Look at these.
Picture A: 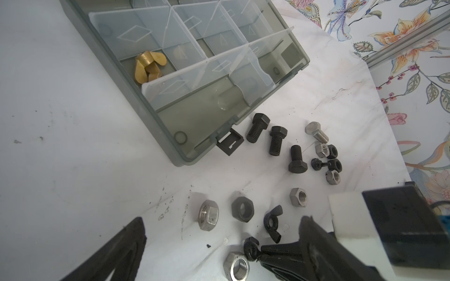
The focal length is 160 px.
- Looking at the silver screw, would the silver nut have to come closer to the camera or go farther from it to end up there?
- farther
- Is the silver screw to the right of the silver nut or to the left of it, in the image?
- right
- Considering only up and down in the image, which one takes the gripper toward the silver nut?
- down
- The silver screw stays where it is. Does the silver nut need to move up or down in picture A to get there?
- up
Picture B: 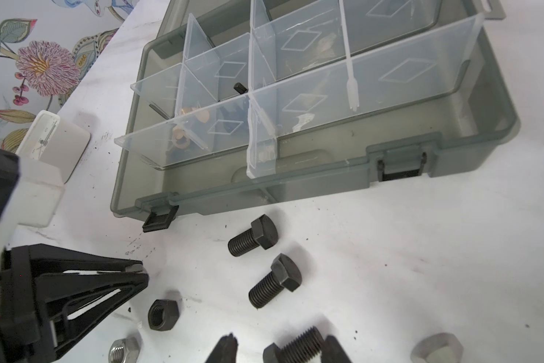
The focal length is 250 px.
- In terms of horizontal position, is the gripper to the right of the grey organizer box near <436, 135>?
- nope
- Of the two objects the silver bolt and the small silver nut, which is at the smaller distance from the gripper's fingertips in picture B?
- the silver bolt
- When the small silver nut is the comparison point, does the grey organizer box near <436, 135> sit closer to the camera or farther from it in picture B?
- closer
